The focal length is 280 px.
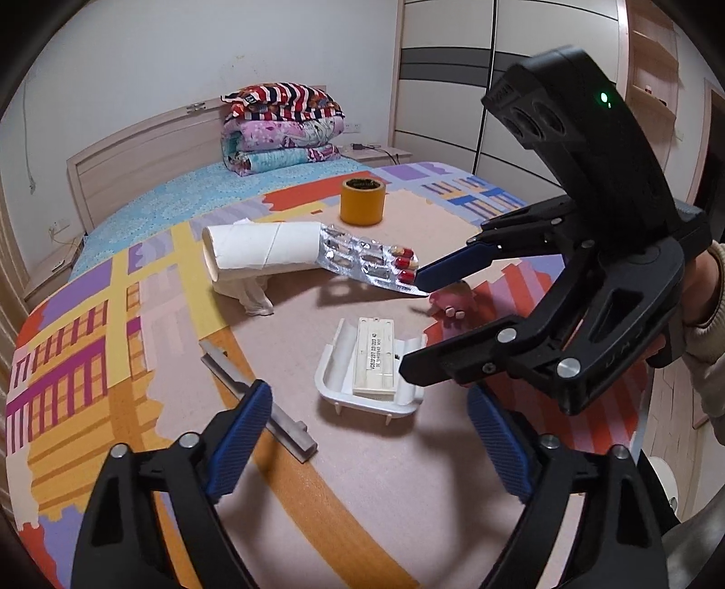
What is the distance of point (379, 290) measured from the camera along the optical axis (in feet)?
0.709

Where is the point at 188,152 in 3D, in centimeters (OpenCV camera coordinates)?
(-111.6, -96.5, 123.3)

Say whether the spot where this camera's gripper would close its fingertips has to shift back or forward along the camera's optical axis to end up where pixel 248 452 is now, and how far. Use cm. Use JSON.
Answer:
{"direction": "back", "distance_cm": 4.7}

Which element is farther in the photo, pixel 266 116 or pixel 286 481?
pixel 266 116

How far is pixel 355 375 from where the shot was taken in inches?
6.20

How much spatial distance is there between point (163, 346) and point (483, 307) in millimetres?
249

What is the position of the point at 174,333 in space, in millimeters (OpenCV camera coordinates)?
(-145, 18, 169)

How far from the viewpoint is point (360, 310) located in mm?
200

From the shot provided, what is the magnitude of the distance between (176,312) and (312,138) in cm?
147.3

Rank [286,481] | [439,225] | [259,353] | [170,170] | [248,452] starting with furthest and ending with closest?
1. [170,170]
2. [439,225]
3. [259,353]
4. [286,481]
5. [248,452]

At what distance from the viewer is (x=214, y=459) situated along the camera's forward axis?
0.063 meters

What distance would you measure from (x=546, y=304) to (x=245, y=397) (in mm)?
117

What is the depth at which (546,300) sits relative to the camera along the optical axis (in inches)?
3.46

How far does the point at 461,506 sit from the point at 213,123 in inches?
76.57

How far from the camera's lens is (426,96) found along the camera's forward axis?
1.631 meters

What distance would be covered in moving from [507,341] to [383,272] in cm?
13.9

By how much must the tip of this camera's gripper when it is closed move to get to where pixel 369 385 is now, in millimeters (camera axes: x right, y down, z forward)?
(0, 8, 22)

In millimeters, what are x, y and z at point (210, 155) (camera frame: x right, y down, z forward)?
(-1011, -981, 1348)

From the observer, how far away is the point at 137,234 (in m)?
0.808

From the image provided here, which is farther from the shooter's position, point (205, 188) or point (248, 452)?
point (205, 188)

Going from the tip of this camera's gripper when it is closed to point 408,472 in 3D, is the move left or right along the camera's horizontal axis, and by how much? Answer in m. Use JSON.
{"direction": "right", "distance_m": 0.020}

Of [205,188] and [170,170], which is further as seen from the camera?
[170,170]

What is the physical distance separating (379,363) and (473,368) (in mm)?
77

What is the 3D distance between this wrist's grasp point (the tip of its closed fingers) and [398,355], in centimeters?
4.5

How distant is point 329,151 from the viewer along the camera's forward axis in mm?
1442

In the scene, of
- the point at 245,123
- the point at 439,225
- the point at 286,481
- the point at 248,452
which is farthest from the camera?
the point at 245,123

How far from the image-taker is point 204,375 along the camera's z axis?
0.150 metres
